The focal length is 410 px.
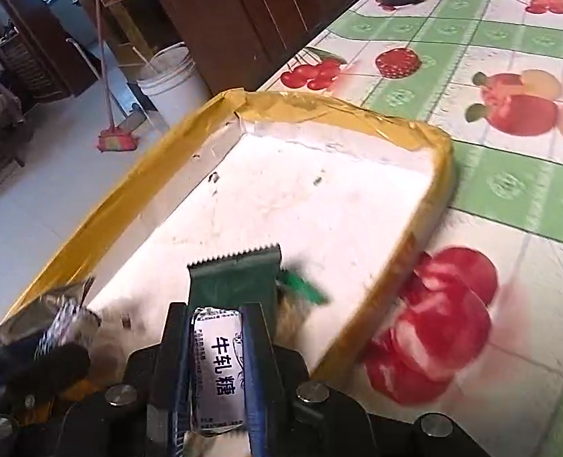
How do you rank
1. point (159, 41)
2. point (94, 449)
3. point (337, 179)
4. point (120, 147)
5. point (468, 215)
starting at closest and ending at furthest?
point (94, 449) < point (468, 215) < point (337, 179) < point (159, 41) < point (120, 147)

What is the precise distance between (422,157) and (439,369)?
0.118 metres

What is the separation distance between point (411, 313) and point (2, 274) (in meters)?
2.130

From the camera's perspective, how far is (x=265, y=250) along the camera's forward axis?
21.3cm

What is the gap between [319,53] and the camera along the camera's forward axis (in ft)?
1.274

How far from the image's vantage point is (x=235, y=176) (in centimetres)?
30.0

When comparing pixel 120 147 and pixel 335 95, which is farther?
pixel 120 147

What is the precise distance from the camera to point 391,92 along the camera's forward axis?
312 mm

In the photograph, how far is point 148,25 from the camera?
1.774 metres

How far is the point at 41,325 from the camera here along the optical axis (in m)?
0.187

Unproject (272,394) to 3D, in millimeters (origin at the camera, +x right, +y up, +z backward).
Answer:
(-1, -35, -82)

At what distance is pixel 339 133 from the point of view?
0.866ft

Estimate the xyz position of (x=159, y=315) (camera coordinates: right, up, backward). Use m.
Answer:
(-0.074, -0.054, -0.241)

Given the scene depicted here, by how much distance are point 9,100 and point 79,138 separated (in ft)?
2.872

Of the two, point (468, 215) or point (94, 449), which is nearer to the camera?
point (94, 449)

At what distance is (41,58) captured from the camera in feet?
9.644

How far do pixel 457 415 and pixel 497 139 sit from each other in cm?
17.6

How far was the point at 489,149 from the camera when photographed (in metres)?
0.239

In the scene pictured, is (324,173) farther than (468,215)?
Yes

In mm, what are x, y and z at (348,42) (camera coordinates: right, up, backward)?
(76, 191, -394)

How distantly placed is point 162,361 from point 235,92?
24.4 centimetres

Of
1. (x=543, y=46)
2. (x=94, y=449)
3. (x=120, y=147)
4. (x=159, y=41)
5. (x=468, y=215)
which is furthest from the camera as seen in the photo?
(x=120, y=147)

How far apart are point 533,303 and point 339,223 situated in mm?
120
